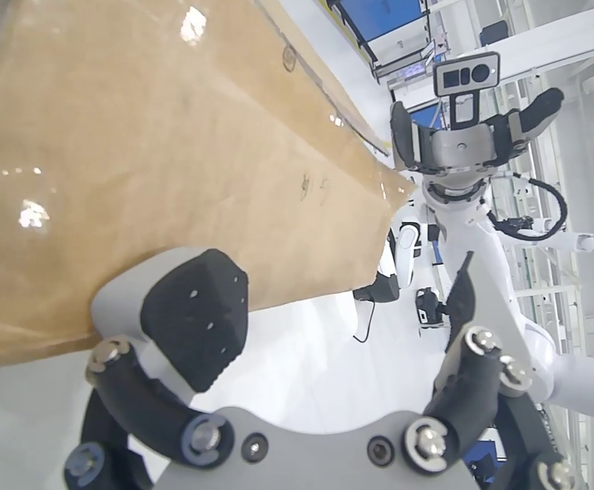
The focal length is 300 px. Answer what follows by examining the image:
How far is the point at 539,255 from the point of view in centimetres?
636.2

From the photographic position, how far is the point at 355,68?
153.39 inches

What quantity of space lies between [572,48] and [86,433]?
7246mm

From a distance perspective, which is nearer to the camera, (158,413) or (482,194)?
(158,413)

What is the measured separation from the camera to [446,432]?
0.198ft

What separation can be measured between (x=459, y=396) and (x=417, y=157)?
0.820 ft

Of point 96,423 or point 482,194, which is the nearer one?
point 96,423

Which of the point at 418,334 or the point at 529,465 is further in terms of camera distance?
the point at 418,334

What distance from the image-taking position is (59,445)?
0.196 metres

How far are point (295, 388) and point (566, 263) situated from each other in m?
7.985

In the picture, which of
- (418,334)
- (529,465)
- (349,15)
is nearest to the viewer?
(529,465)

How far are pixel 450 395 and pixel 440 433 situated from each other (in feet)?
0.040

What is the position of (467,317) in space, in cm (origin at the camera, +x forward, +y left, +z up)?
(9.2, -5.5, -2.3)

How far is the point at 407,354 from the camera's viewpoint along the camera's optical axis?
3.660 meters

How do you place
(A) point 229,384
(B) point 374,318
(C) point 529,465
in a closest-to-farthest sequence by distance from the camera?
(C) point 529,465 < (A) point 229,384 < (B) point 374,318

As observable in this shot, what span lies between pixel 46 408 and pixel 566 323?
27.852 ft

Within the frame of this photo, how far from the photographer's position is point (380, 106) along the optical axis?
16.181 feet

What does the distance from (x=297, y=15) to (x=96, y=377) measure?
10.006 feet

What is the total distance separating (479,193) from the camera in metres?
0.341

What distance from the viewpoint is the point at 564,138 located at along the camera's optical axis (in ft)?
18.513

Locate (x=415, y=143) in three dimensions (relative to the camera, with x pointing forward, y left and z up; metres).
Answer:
(0.274, -0.112, 0.096)

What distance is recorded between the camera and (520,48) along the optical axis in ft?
15.747

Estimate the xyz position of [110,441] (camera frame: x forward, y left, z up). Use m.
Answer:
(0.074, 0.047, -0.049)
